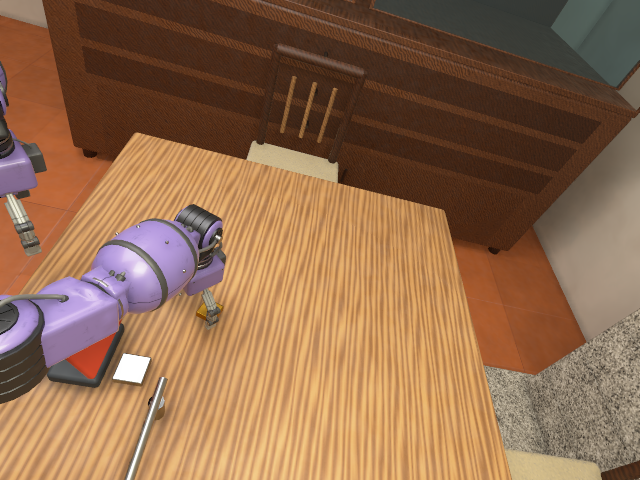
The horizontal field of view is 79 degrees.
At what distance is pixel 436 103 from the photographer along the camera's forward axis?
1845 mm

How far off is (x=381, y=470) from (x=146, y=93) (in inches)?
73.70

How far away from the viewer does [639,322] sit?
1.44m

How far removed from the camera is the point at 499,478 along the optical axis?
2.710 feet

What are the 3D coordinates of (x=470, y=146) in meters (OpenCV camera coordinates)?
(0.769, -0.478, 2.000)

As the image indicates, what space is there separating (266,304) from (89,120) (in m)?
1.67

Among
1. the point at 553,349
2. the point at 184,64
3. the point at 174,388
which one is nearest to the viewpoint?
the point at 174,388

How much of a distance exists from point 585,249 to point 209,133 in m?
2.33

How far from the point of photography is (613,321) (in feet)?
7.01

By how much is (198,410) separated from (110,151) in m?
1.84

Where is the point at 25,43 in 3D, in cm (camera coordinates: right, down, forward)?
(-209.0, -139.4, 277.8)

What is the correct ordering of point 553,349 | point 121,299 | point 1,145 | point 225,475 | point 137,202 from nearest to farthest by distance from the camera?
point 121,299 → point 1,145 → point 225,475 → point 137,202 → point 553,349

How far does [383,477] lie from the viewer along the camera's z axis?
767 millimetres

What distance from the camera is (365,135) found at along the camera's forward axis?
1.99 metres

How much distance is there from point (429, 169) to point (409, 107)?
38.9 cm

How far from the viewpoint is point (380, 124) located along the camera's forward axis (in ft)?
6.36

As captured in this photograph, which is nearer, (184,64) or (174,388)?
(174,388)

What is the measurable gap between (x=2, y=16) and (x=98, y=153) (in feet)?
5.78

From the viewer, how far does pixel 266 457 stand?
736mm

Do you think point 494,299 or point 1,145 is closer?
point 1,145

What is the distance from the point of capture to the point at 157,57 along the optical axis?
176.0 centimetres

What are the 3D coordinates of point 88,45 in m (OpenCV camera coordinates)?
(-1.028, -0.863, 1.738)

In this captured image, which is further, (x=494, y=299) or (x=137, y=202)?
(x=494, y=299)
